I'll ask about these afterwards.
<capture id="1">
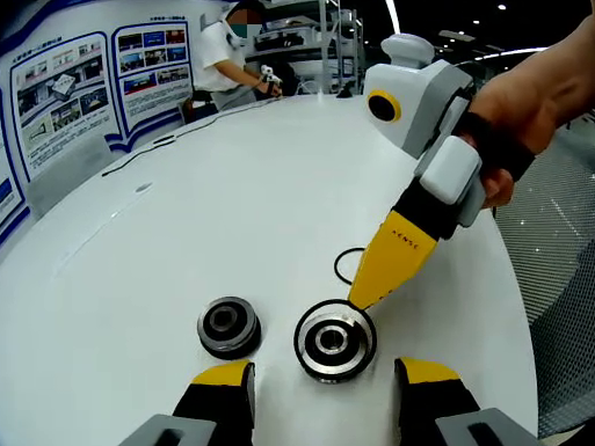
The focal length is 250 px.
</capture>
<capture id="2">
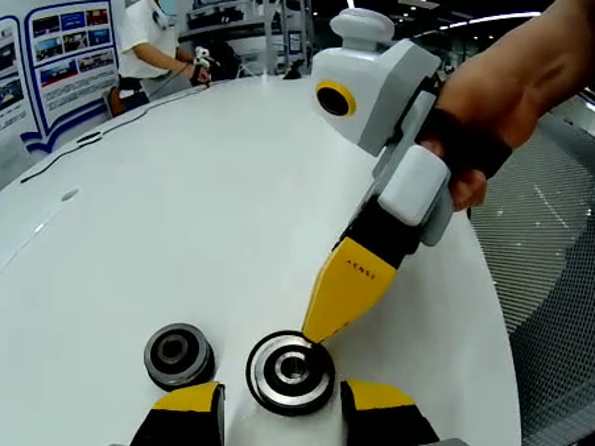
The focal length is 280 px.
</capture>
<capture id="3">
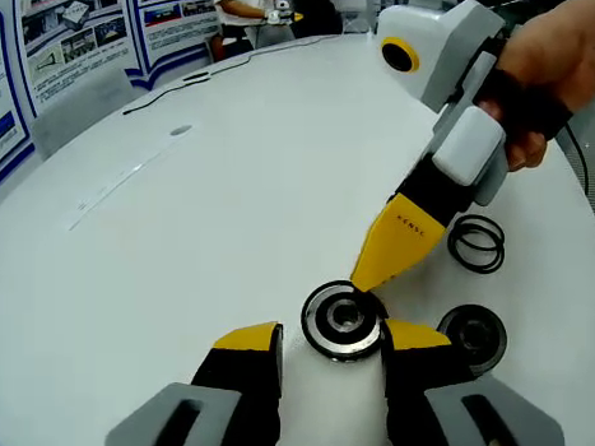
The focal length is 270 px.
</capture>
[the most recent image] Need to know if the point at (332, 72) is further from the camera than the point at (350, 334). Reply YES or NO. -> YES
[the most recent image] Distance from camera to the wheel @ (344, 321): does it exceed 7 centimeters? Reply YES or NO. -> YES
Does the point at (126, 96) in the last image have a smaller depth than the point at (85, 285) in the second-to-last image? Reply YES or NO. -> NO
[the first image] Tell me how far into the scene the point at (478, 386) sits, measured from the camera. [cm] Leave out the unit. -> 9.6
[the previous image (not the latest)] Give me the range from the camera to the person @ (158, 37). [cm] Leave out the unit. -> 118.5
